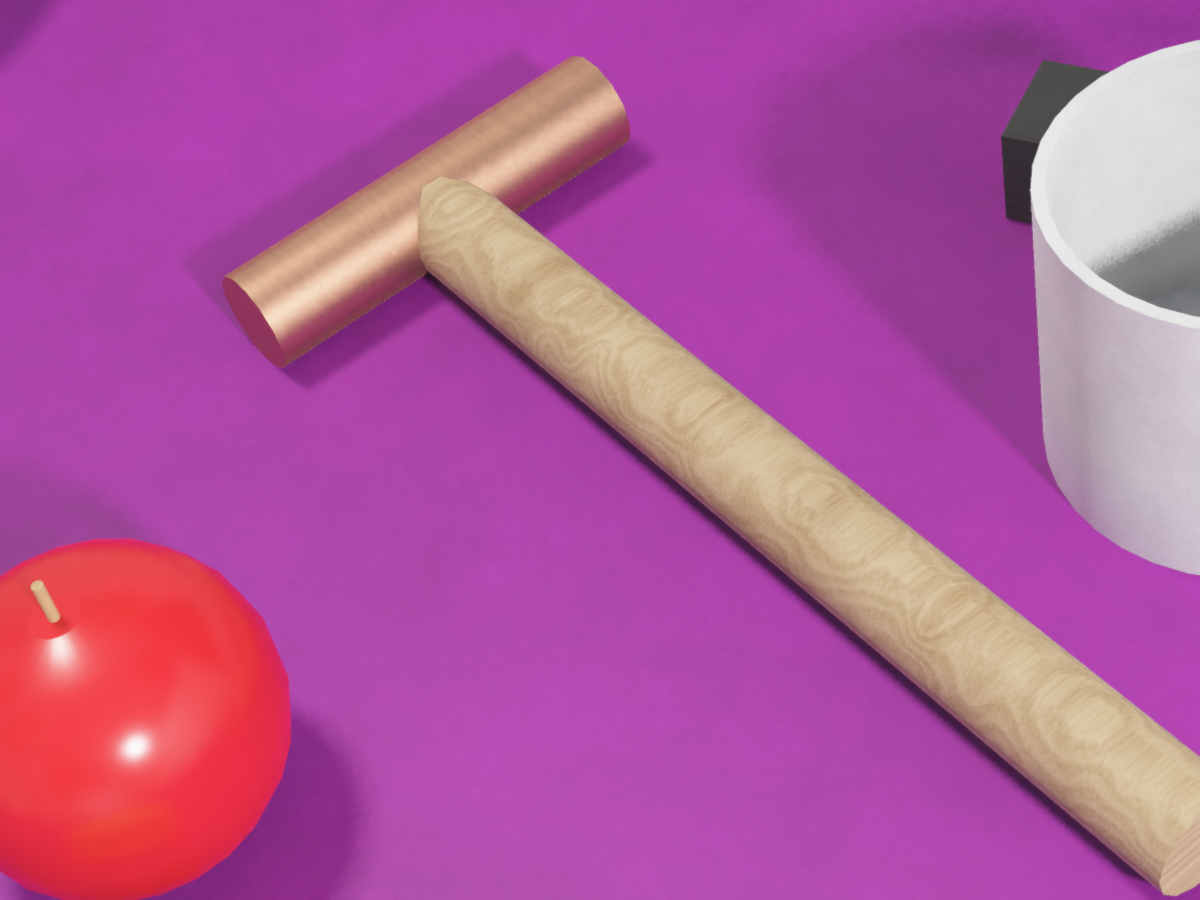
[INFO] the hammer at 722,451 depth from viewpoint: 0.553m
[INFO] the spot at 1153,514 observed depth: 0.531m
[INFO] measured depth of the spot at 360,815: 0.534m
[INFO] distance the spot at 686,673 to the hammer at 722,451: 0.050m
